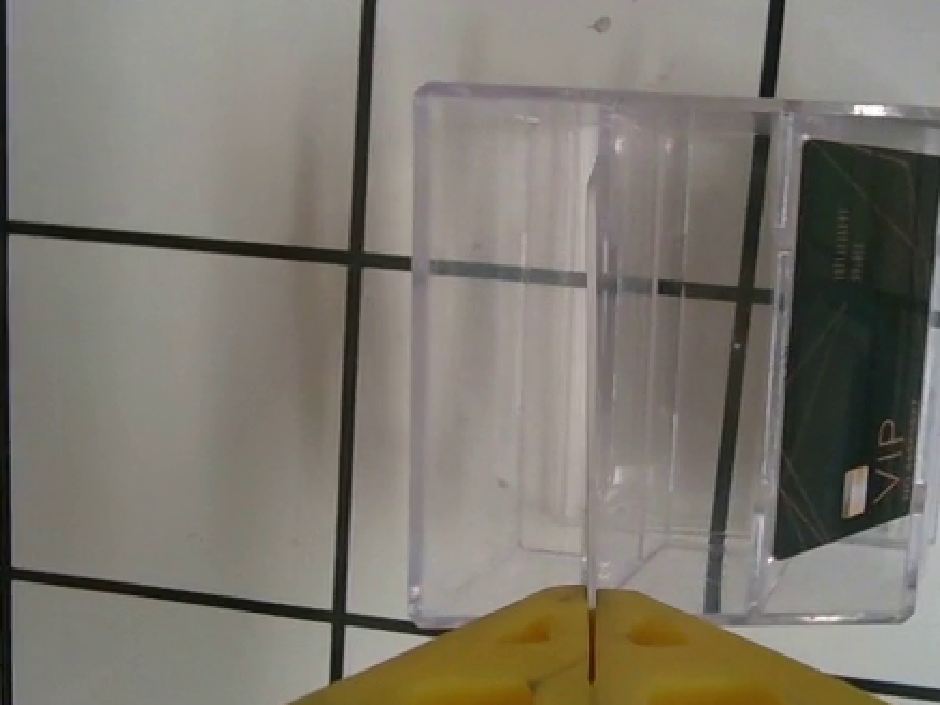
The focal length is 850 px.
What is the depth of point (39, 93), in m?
0.223
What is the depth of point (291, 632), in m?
0.236
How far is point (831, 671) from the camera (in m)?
0.222
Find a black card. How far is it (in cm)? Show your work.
Location: (867, 200)
Edges: (840, 539), (873, 149)
Span in the image = √((873 − 840)² + (539 − 149)²) = 391 px
Physical span ≈ 8.3 cm
Distance = focal length × physical span / span in the image = 850 × 8.3 / 391 = 18.0 cm
